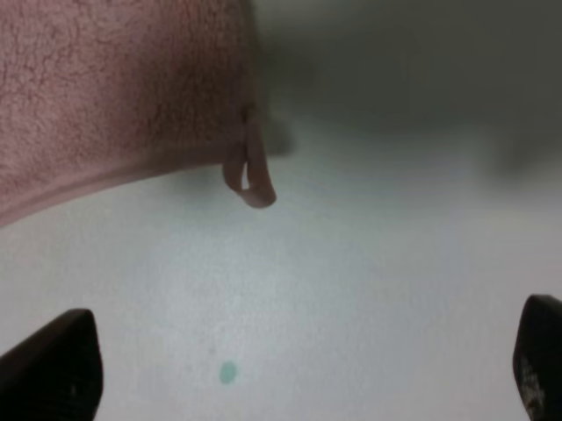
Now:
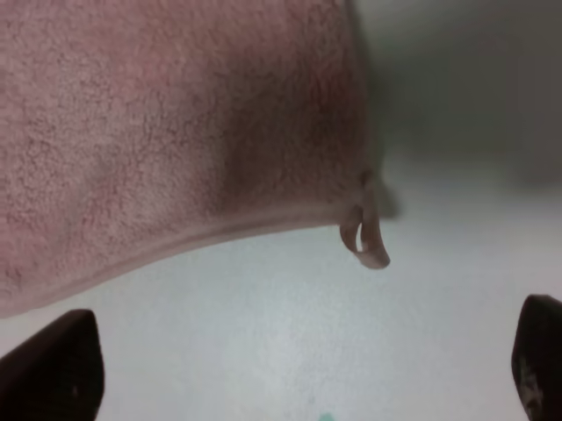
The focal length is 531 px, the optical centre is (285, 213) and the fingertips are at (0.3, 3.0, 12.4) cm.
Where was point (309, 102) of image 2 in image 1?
[179, 30]
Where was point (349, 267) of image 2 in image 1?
[237, 207]
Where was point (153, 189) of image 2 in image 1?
[14, 135]
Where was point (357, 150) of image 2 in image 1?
[235, 81]
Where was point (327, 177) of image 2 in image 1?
[204, 112]
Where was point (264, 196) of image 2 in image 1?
[140, 136]
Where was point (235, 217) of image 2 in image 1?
[110, 161]
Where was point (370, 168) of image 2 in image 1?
[252, 102]
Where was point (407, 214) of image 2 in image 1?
[298, 150]
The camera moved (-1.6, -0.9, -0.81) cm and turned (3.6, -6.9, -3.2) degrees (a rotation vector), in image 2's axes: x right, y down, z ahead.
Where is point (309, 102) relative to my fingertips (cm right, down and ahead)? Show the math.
In image 1: (179, 30)
Lens distortion: small
Corrected for the turn = (179, 30) rotated by (-3.6, 6.9, 3.2) degrees = (255, 65)
Parallax in x = 255 − 309 = -54 px
Pixels from centre = 255 − 285 = -30 px
Depth = (focal length × move right − pixels from centre × move ahead) / parallax = (531 × (-1.6) − (-30) × (-0.81)) / (-54) = (-849.6 − 24.3) / (-54) = -873.9 / (-54) = 16.2 cm
Right of the camera = (x − centre x) × depth / focal length = (309 − 285) × 16.2 / 531 = 0.7 cm
Down from the camera = (y − centre y) × depth / focal length = (102 − 213) × 16.2 / 531 = -3.4 cm
Offset = (right, down, depth) − fingertips = (0.7, -3.4, 16.2) − (0.3, 3.0, 12.4) = (0.4, -6.4, 3.8) cm
Would the fingertips close on that exact spot? no
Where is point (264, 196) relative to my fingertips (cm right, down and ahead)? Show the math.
In image 1: (140, 136)
Lens distortion: small
Corrected for the turn = (140, 136) rotated by (-3.6, 6.9, 3.2) degrees = (211, 165)
Parallax in x = 211 − 264 = -53 px
Pixels from centre = 211 − 285 = -74 px
Depth = (focal length × move right − pixels from centre × move ahead) / parallax = (531 × (-1.6) − (-74) × (-0.81)) / (-53) = (-849.6 − 59.94) / (-53) = -909.54 / (-53) = 17.2 cm
Right of the camera = (x − centre x) × depth / focal length = (264 − 285) × 17.2 / 531 = -0.7 cm
Down from the camera = (y − centre y) × depth / focal length = (196 − 213) × 17.2 / 531 = -0.6 cm
Offset = (right, down, depth) − fingertips = (-0.7, -0.6, 17.2) − (0.3, 3.0, 12.4) = (-1.0, -3.6, 4.8) cm
Would the fingertips close on that exact spot? no
